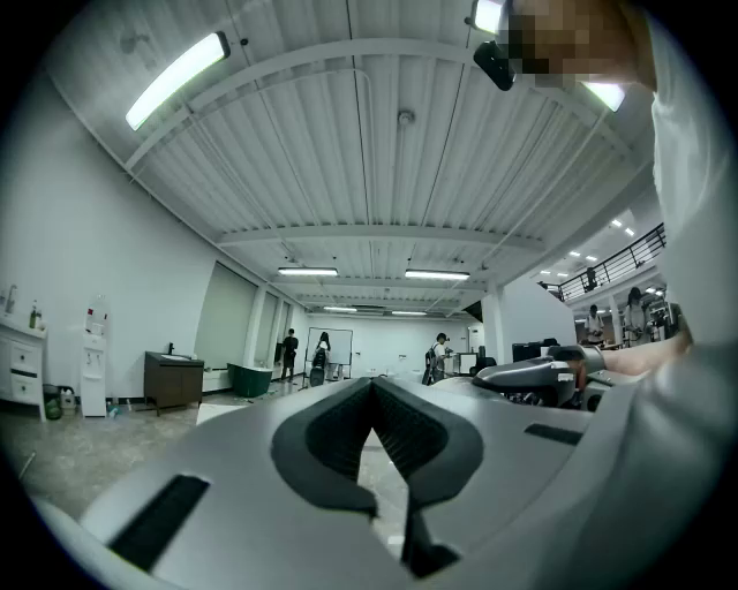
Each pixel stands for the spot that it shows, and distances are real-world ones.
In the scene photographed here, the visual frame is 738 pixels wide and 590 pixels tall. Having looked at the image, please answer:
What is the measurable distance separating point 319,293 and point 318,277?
98.9 centimetres

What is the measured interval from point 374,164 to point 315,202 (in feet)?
3.038

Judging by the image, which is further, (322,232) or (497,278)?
(497,278)

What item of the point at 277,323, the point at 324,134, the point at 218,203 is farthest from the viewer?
the point at 277,323

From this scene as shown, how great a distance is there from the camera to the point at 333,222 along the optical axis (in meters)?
2.424

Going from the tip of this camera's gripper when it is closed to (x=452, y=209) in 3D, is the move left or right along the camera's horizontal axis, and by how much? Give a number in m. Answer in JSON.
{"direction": "right", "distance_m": 1.077}

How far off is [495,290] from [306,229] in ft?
14.015

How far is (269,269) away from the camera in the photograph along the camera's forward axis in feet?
13.276

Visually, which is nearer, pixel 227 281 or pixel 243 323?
pixel 227 281

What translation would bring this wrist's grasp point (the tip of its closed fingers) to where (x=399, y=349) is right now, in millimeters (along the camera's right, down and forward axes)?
(1021, 1861, 5598)

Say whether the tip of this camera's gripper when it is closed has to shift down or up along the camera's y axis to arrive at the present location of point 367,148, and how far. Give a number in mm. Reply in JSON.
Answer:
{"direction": "up", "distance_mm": 1427}

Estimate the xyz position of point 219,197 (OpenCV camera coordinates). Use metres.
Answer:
(-2.106, -1.356, 1.817)

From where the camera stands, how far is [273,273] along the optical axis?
14.185 feet

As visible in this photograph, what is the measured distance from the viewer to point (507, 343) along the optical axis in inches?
127.55

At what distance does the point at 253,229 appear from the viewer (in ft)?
8.411

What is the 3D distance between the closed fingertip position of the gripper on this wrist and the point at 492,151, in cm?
213.8

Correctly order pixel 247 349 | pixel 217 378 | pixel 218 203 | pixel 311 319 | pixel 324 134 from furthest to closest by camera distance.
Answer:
pixel 311 319
pixel 247 349
pixel 217 378
pixel 218 203
pixel 324 134

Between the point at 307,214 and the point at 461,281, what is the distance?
3614 millimetres

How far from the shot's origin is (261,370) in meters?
3.377

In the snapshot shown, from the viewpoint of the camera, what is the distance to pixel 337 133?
121.8 centimetres

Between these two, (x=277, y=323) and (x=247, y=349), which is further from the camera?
(x=277, y=323)

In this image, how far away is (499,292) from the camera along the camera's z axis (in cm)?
363.0

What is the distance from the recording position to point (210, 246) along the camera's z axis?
8.578 feet

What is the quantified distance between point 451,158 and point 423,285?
3.114 metres

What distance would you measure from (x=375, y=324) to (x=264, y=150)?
5.411 m

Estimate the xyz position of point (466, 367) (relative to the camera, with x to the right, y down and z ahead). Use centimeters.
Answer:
(212.3, 161.1, 335.5)

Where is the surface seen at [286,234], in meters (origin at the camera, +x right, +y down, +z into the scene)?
(-1.271, -0.911, 2.460)
